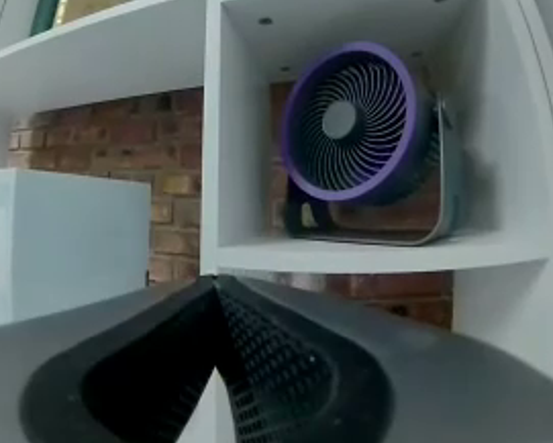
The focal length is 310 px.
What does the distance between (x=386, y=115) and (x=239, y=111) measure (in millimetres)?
144

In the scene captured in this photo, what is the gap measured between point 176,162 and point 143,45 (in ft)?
0.950

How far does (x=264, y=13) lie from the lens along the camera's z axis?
0.882 ft

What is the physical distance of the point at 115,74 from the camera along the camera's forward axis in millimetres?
427

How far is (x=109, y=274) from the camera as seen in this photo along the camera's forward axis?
0.386 meters

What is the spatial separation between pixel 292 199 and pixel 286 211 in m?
0.016

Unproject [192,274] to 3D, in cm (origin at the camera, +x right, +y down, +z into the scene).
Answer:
(-16.2, 10.9, 61.2)

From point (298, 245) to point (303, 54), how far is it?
252mm

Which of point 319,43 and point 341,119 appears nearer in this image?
point 341,119

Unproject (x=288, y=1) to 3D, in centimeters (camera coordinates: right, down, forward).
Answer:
(2.0, -20.9, 25.0)

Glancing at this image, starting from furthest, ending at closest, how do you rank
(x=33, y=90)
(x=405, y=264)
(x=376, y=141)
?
(x=33, y=90) → (x=376, y=141) → (x=405, y=264)

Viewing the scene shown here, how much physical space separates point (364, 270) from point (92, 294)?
0.327 m

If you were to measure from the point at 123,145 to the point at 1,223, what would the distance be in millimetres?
417

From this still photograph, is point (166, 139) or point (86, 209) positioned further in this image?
point (166, 139)

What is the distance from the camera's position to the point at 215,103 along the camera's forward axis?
0.248m

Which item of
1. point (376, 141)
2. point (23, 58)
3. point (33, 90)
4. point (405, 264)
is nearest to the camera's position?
point (405, 264)

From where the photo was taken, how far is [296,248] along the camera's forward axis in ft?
0.870

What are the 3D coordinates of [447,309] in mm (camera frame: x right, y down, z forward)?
(290, 157, 525)

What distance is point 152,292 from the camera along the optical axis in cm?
9.8

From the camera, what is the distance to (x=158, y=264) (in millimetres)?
627

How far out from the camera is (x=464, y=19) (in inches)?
10.80

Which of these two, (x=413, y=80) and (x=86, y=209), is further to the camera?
(x=86, y=209)

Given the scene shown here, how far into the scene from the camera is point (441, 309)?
530mm
